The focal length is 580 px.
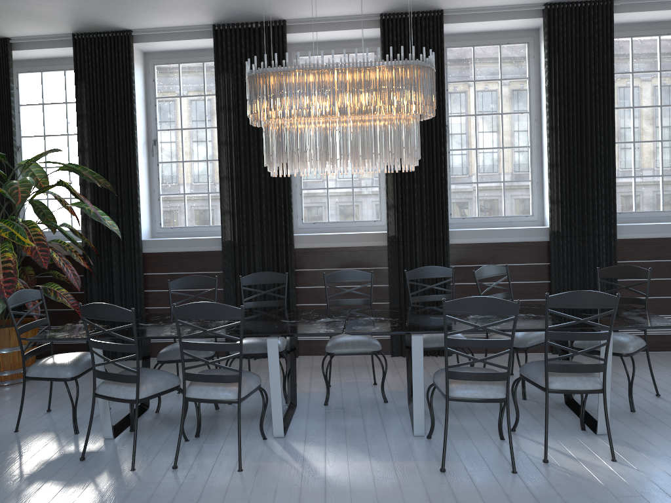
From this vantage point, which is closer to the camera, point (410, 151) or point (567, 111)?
point (410, 151)

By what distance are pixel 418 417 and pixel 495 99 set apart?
11.7 feet

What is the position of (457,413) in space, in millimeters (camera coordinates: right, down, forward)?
(848, 1286, 4027)

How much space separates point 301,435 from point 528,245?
118 inches

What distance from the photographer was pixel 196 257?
231 inches

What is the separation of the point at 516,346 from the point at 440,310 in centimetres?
68

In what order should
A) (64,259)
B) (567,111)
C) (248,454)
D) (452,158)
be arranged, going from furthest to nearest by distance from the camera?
(452,158) > (567,111) > (64,259) > (248,454)

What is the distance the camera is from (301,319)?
3999mm

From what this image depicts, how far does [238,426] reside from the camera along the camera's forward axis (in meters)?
3.28

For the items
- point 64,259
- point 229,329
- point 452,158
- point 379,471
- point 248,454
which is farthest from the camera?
point 452,158

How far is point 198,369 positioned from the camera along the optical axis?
17.9ft

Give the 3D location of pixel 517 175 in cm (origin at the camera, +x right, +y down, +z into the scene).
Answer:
(185, -54, 592)

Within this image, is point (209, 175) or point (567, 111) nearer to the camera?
point (567, 111)

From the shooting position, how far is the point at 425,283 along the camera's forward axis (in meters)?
5.60

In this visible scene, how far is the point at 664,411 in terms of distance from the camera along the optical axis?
12.9 ft

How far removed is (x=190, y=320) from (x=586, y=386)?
2.58 m

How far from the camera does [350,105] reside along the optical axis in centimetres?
368

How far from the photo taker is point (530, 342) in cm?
432

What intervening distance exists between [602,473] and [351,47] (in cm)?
450

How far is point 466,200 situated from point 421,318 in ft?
7.90

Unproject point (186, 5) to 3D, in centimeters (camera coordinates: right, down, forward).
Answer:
(-132, -198, 516)

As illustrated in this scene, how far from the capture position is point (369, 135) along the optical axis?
12.3 feet
